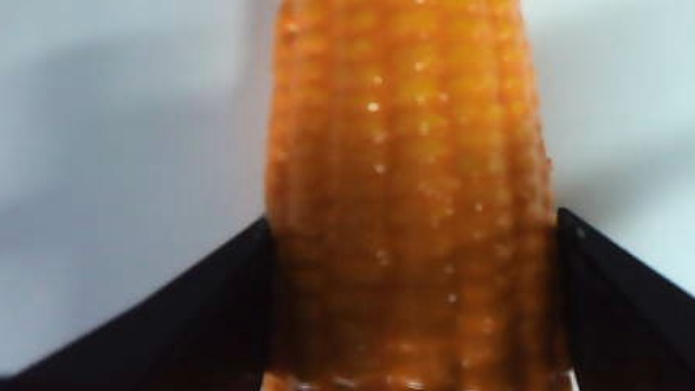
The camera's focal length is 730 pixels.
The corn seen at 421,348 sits 3.2 centimeters from the gripper's fingertips.
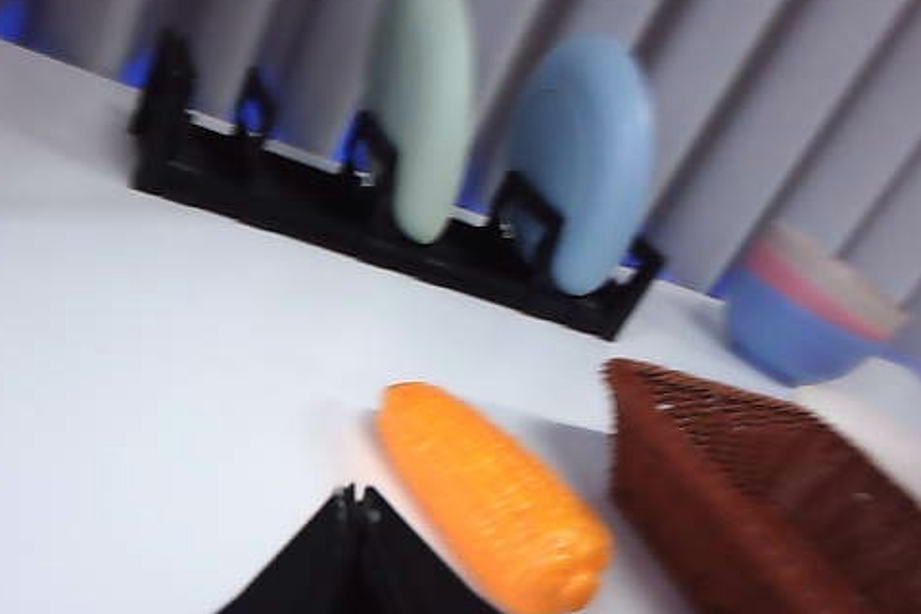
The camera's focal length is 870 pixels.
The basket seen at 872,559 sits 41.9 centimeters from the gripper's fingertips.
